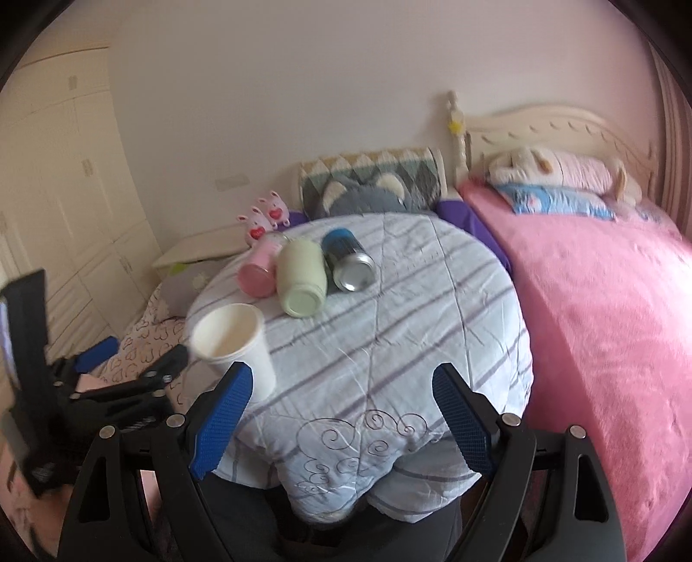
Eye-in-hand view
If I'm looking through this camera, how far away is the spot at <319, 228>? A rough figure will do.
The depth is 63 centimetres.

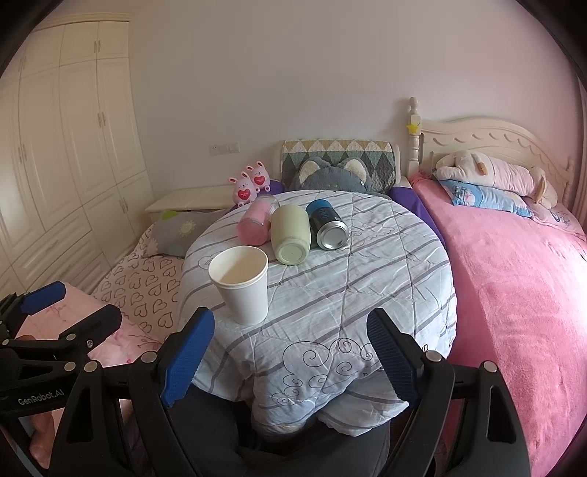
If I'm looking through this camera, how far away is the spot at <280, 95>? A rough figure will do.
The depth is 122 centimetres.

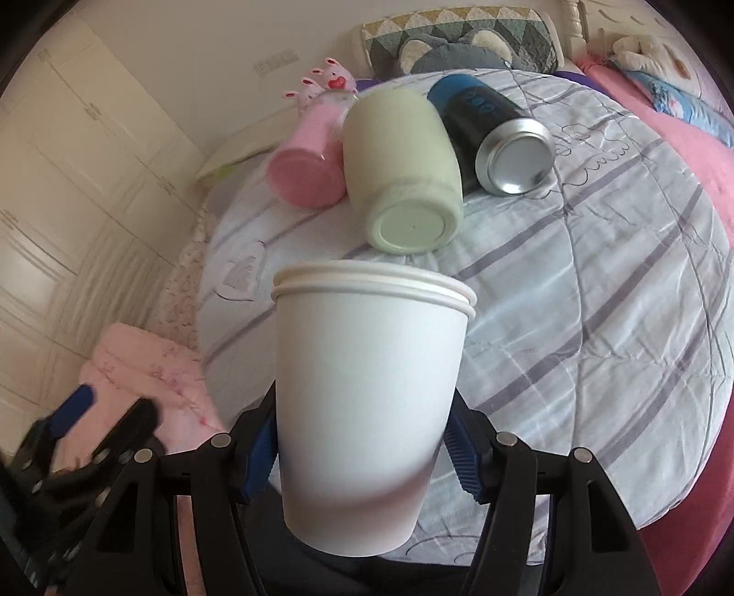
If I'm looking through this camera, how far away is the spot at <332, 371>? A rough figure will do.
The depth is 8 centimetres.

